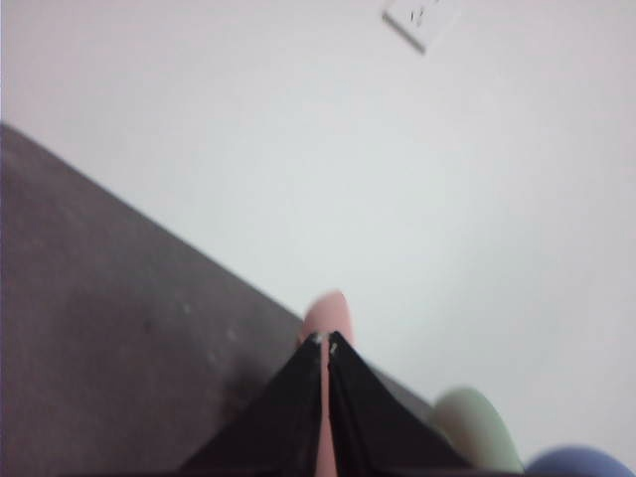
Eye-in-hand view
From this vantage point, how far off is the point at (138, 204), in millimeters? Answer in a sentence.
The estimated depth of the point at (138, 204) from the camera is 708 millimeters.

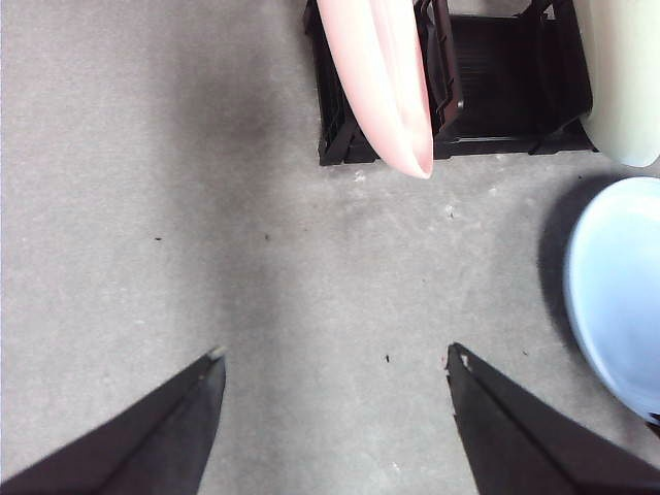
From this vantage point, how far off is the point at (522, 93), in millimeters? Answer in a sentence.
The estimated depth of the point at (522, 93) from the camera is 392 millimeters.

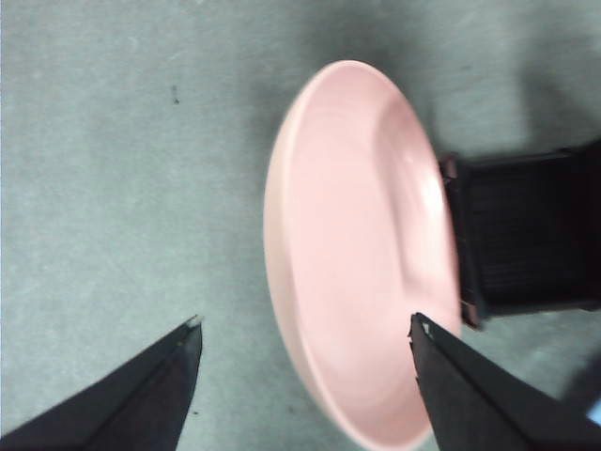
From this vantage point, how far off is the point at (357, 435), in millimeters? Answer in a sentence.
The estimated depth of the point at (357, 435) from the camera is 197 millimeters.

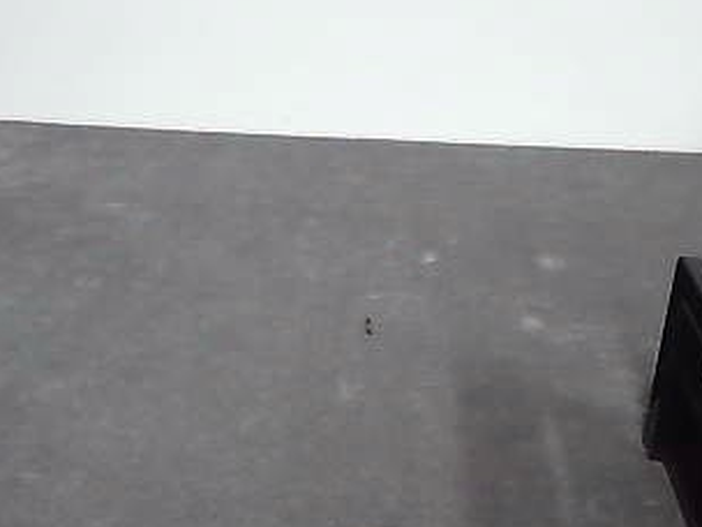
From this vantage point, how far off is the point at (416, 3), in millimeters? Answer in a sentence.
The estimated depth of the point at (416, 3) from the camera is 693 millimeters.

